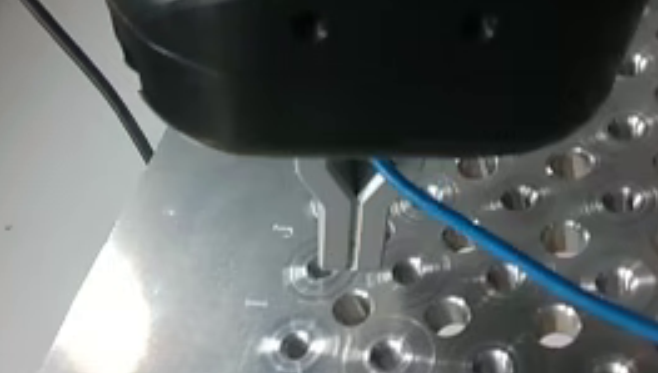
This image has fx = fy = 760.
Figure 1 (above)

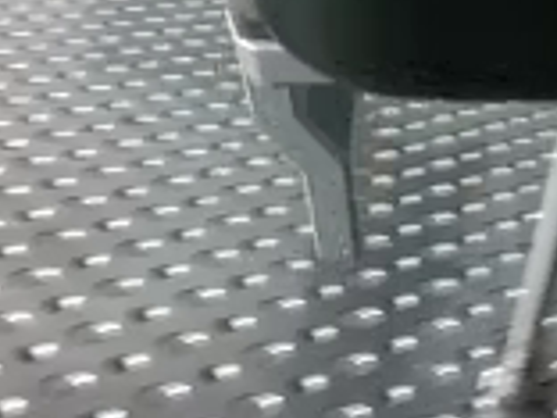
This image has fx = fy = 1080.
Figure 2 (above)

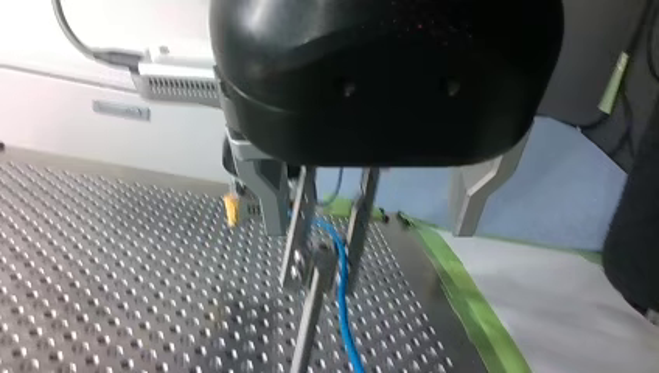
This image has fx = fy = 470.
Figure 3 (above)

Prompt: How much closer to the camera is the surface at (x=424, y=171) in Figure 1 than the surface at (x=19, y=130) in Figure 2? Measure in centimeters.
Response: 17.7 cm

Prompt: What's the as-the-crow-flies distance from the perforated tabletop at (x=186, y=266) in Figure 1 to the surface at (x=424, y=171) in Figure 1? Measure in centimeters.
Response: about 6.1 cm

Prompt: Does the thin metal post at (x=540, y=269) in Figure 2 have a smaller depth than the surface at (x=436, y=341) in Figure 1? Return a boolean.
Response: false

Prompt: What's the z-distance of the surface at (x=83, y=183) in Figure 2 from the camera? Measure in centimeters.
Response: about 32.7 cm

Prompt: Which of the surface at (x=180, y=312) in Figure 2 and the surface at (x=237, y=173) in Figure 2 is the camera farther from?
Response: the surface at (x=237, y=173) in Figure 2

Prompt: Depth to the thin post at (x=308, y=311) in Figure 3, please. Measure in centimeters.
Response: about 20.5 cm

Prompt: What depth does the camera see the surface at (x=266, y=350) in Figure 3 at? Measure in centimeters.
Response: about 32.4 cm

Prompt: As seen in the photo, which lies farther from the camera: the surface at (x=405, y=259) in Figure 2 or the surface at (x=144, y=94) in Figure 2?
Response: the surface at (x=144, y=94) in Figure 2

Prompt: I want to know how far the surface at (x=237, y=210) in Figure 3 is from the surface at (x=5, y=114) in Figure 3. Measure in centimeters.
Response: about 87.6 cm

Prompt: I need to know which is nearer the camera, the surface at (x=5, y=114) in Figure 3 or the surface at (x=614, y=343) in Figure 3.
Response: the surface at (x=614, y=343) in Figure 3

